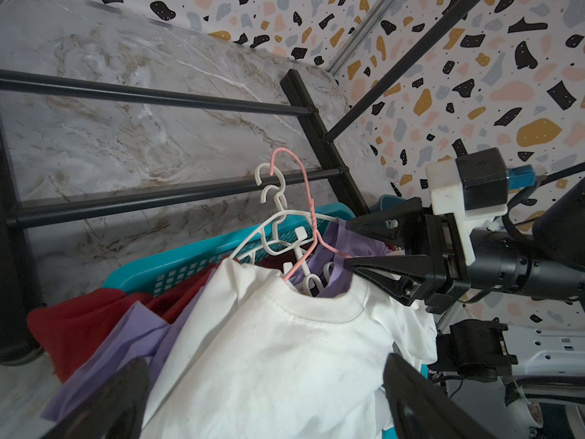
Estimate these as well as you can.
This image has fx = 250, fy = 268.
Q1. In the frame, is the low bar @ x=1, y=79 to the right or to the left of the white fabric @ x=274, y=366?
A1. left

Q2. If the cloth @ x=344, y=240 were picked up and set down at the low bar, which way would it have moved across the image: left or right?
A2. left

Q3. To land on the white fabric @ x=274, y=366, should the cloth @ x=344, y=240 move up or down on screen?
A3. down

Q4. If the robot picked up the white fabric @ x=274, y=366 and carried it over to the low bar, would it move up or down in the image?
A4. up

